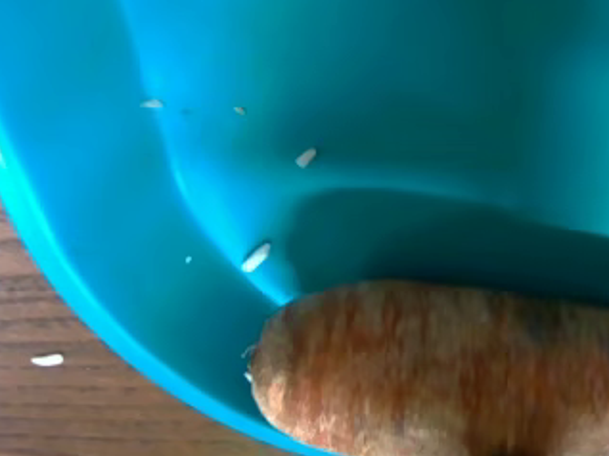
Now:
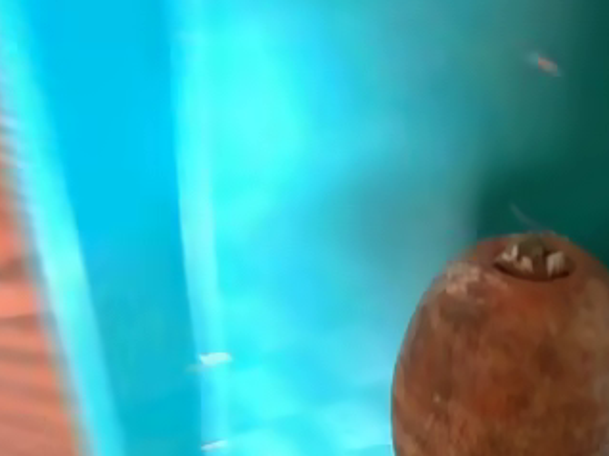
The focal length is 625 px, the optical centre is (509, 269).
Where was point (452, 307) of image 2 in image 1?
moved
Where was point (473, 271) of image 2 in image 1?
moved
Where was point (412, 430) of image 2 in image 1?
moved
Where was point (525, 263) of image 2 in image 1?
moved
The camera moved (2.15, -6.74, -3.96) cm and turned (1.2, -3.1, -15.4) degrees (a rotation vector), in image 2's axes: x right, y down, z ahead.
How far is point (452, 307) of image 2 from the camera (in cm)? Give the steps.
In image 1: it moved, so can't triangulate
Depth ≈ 6.8 cm
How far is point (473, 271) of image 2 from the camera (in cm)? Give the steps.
In image 1: it moved, so can't triangulate
Depth ≈ 7.0 cm
